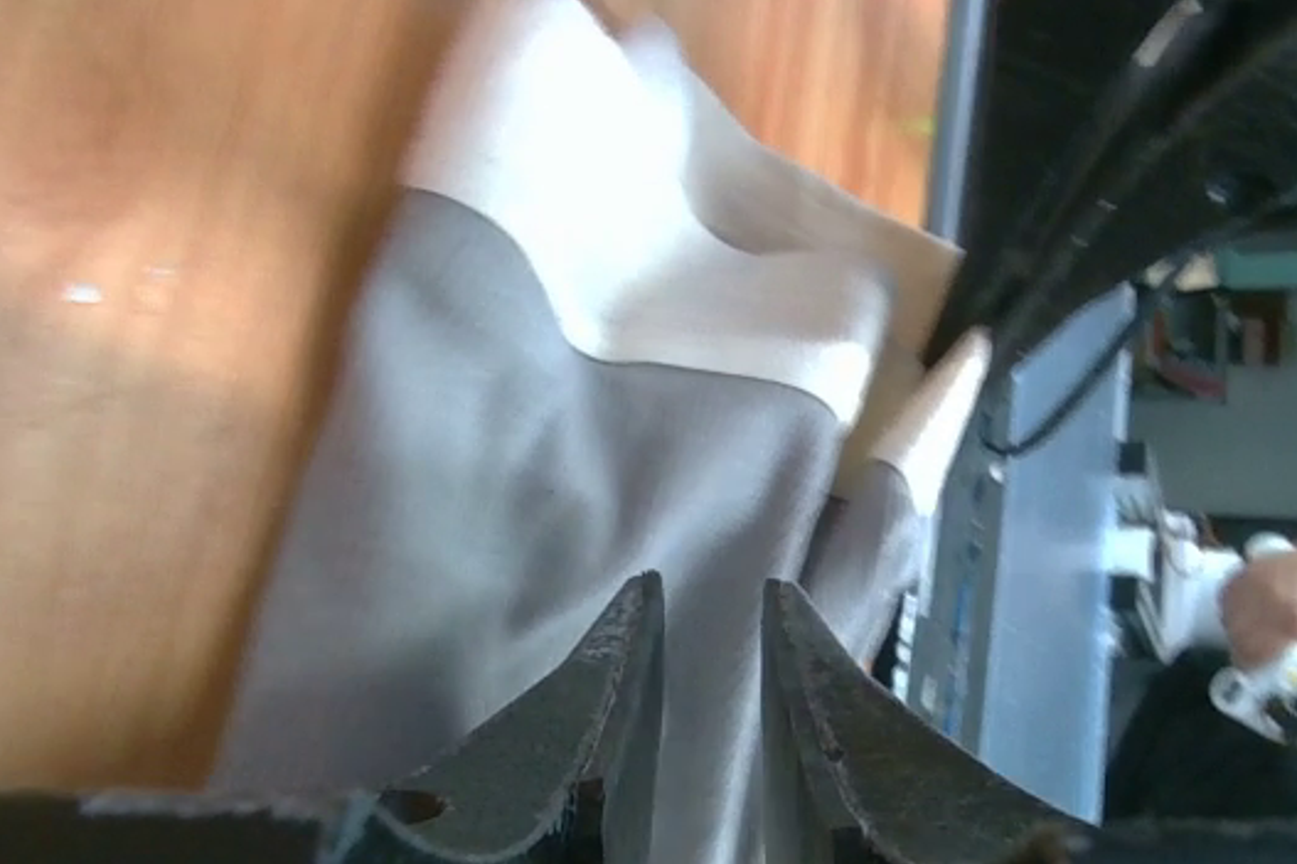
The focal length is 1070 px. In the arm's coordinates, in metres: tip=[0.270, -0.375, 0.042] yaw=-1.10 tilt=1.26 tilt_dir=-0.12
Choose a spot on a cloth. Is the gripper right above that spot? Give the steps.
Cloth: at (638, 313)
Going straight down, the gripper lands at: (507, 581)
Gap right in the picture ≈ 0.010 m
Gap up in the picture ≈ 0.042 m
Picture right, in the arm's axes = (cos(yaw), sin(yaw)) = (cos(-1.10), sin(-1.10)) = (0.454, -0.891)
Picture up, in the arm's axes = (-sin(yaw), cos(yaw)) = (0.891, 0.454)
Move = gap right · picture right + gap up · picture up = 0.010 · (0.454, -0.891) + 0.042 · (0.891, 0.454) = (0.042, 0.010) m
Target = tip + move = (0.270, -0.375) + (0.042, 0.010) = (0.312, -0.365) m
Distance to move = √(0.042² + 0.010²) = 0.043 m
Lined up (within 0.02 m)? 0.043 ≥ 0.02, so no
